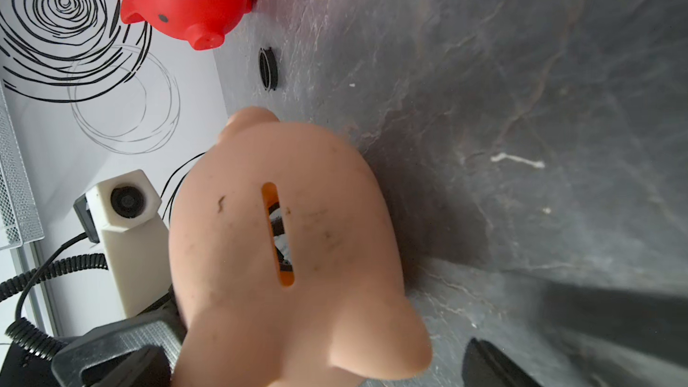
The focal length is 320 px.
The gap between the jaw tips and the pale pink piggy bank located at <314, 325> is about 9 mm.
